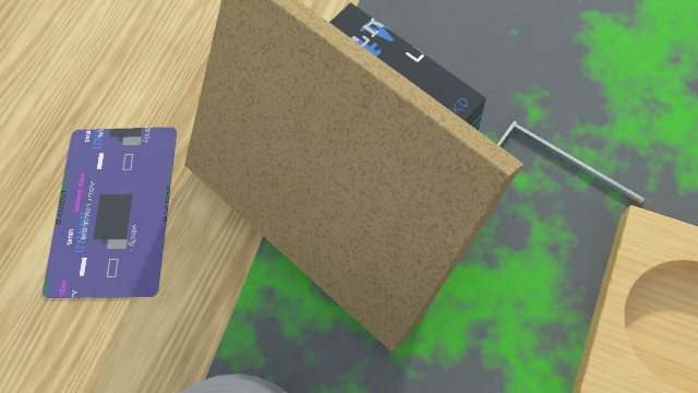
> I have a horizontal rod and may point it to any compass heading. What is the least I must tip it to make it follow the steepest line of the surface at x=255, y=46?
56°.
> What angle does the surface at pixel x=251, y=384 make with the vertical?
25°.
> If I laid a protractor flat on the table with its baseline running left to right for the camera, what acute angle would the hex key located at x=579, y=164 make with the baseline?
37°.
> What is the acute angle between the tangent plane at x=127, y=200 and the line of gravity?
90°.
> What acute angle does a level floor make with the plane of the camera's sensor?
22°.
